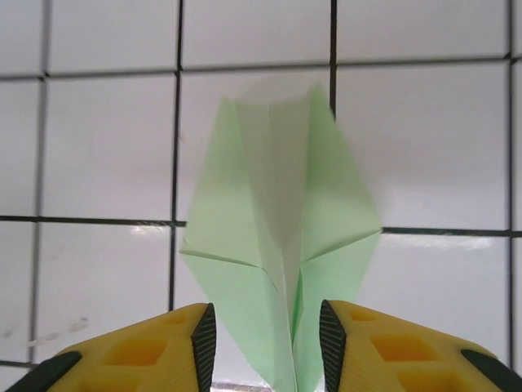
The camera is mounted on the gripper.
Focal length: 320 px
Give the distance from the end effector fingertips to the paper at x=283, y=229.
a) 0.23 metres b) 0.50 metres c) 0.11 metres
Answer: c)
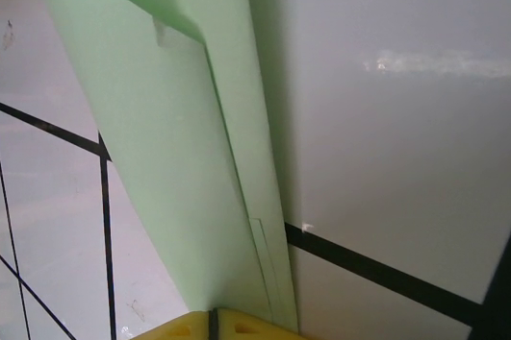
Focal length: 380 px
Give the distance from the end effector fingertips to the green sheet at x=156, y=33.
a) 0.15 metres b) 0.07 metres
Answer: b)
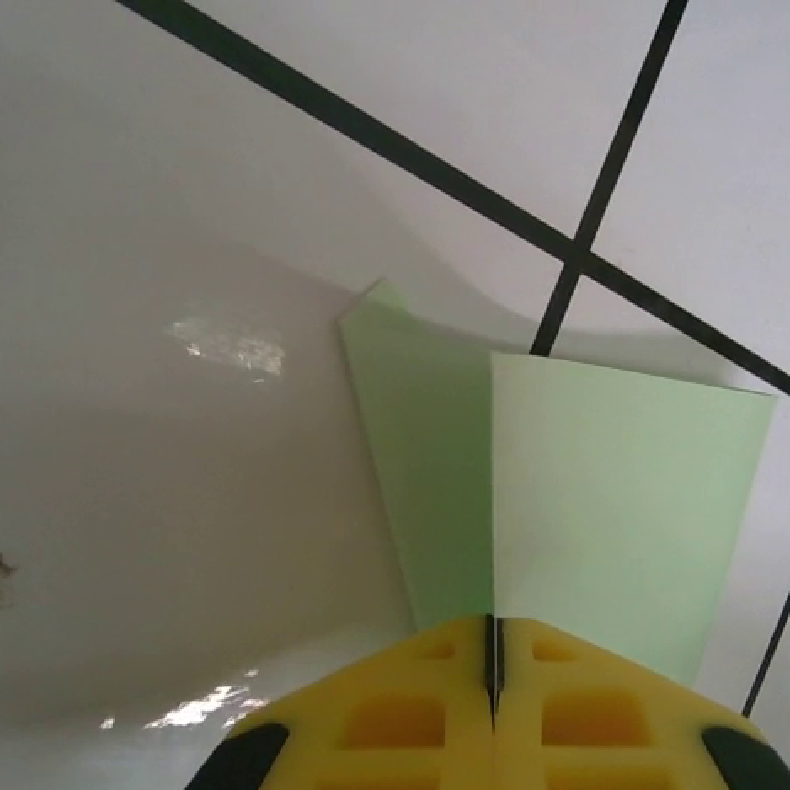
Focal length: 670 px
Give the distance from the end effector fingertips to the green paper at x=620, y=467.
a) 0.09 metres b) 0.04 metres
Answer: b)
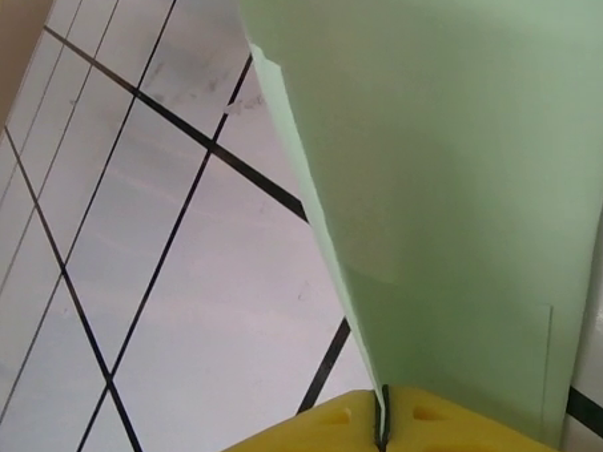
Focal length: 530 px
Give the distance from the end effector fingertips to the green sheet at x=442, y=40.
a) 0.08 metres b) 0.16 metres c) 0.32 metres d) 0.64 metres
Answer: a)
